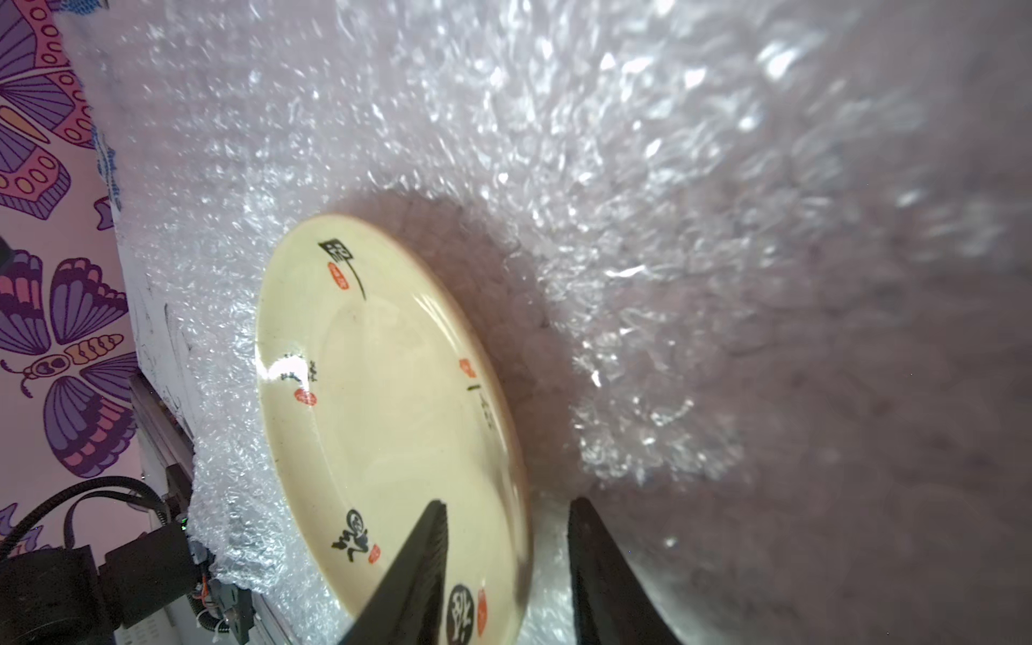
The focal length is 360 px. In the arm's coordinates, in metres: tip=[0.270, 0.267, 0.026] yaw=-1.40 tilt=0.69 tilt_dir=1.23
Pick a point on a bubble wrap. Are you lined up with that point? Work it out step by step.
Bubble wrap: pixel (711, 202)
Spot straight below the gripper: (541, 492)
Error right in the picture ≈ 0.039 m
Error up in the picture ≈ 0.074 m
Picture right, in the arm's axes = (cos(yaw), sin(yaw)) = (cos(-1.40), sin(-1.40)) = (0.170, -0.985)
Picture up, in the arm's axes = (-sin(yaw), cos(yaw)) = (0.985, 0.170)
Move = error right × picture right + error up × picture up = 0.039 × (0.170, -0.985) + 0.074 × (0.985, 0.170) = (0.080, -0.026) m
Goal = tip + move = (0.270, 0.267) + (0.080, -0.026) = (0.350, 0.241) m
Length of the move = √(0.080² + (-0.026)²) = 0.084 m
Lined up (within 0.02 m)? 0.084 ≥ 0.02, so no
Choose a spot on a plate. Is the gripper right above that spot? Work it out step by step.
Plate: pixel (388, 422)
Spot straight below the gripper: (541, 492)
Error right in the picture ≈ -0.064 m
Error up in the picture ≈ 0.007 m
Picture right, in the arm's axes = (cos(yaw), sin(yaw)) = (cos(-1.40), sin(-1.40)) = (0.170, -0.985)
Picture up, in the arm's axes = (-sin(yaw), cos(yaw)) = (0.985, 0.170)
Move = error right × picture right + error up × picture up = -0.064 × (0.170, -0.985) + 0.007 × (0.985, 0.170) = (-0.004, 0.064) m
Goal = tip + move = (0.270, 0.267) + (-0.004, 0.064) = (0.266, 0.331) m
Length of the move = √((-0.004)² + 0.064²) = 0.064 m
Lined up (within 0.02 m)? 0.064 ≥ 0.02, so no
